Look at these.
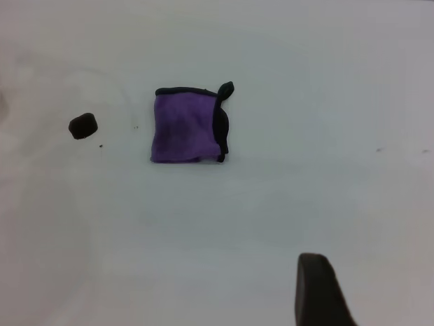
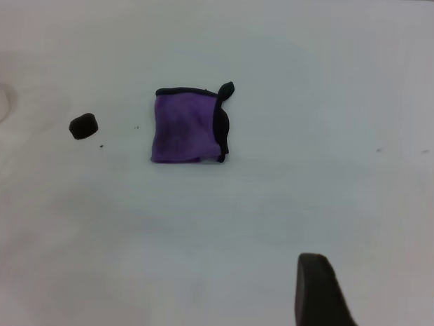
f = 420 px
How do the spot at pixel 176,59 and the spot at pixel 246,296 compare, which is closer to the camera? In this photo, of the spot at pixel 176,59 and the spot at pixel 246,296, the one closer to the camera is the spot at pixel 246,296.
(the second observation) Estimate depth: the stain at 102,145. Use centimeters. Relative to the camera, the stain at 102,145 sits at a depth of 58.4 cm.
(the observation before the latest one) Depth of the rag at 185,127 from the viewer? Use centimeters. The depth at the rag at 185,127 is 58.5 cm.
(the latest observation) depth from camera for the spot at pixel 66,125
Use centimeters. The distance between the lens and the spot at pixel 66,125 is 60.4 cm.
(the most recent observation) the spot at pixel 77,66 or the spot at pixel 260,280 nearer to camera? Between the spot at pixel 77,66 and the spot at pixel 260,280, the lens is nearest to the spot at pixel 260,280.
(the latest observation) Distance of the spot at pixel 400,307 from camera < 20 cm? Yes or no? No
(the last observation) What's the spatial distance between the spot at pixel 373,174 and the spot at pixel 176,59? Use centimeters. distance from the spot at pixel 373,174 to the spot at pixel 176,59 is roughly 34.0 cm
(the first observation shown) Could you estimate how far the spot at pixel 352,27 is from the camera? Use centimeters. The depth of the spot at pixel 352,27 is 70.2 cm.
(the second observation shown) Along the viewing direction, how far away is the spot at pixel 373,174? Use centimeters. The depth at the spot at pixel 373,174 is 55.4 cm.
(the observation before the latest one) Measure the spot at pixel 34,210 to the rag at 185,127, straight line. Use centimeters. As the crow flies, the spot at pixel 34,210 to the rag at 185,127 is 22.0 cm.
